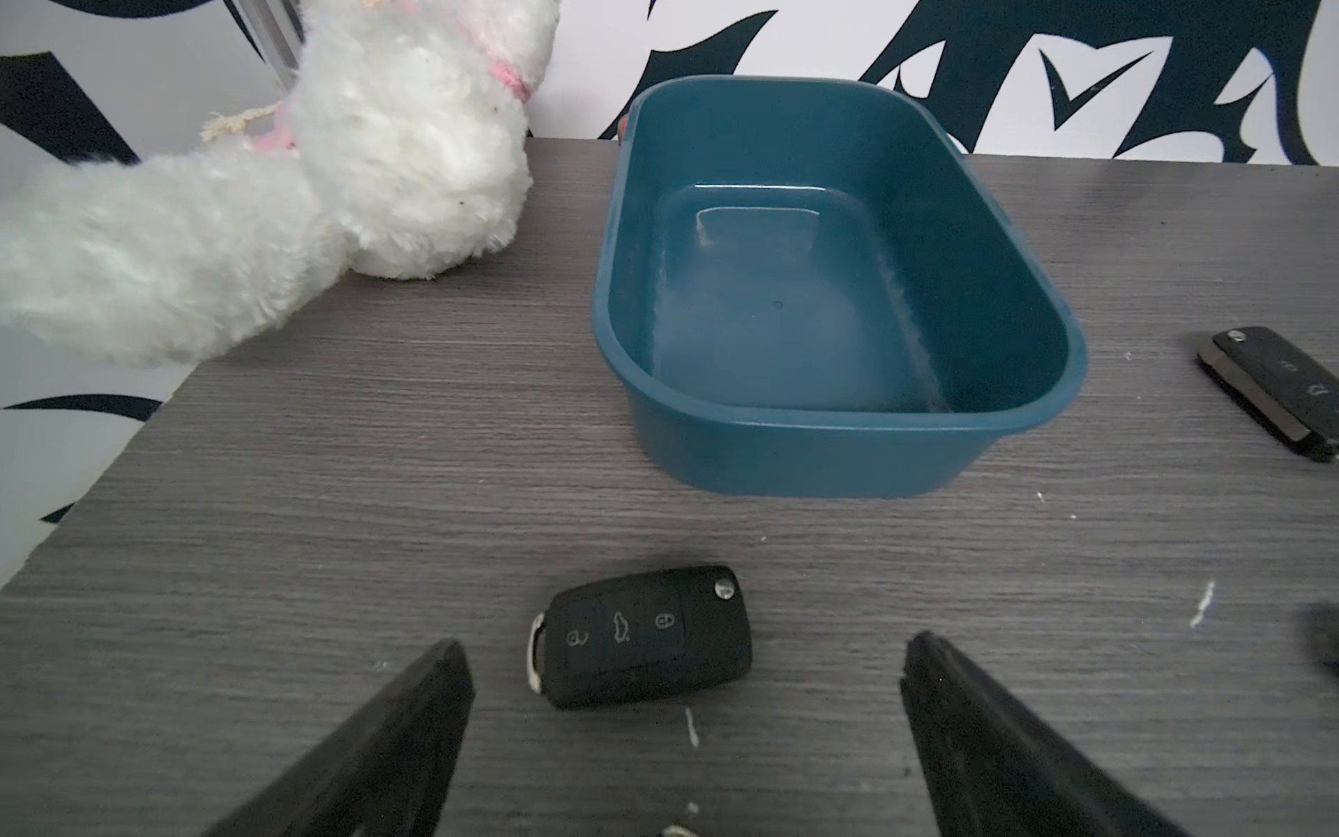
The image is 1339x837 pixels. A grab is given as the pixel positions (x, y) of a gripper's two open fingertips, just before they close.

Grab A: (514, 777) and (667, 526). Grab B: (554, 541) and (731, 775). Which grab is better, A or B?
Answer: B

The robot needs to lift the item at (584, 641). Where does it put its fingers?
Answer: [[504, 647], [773, 637]]

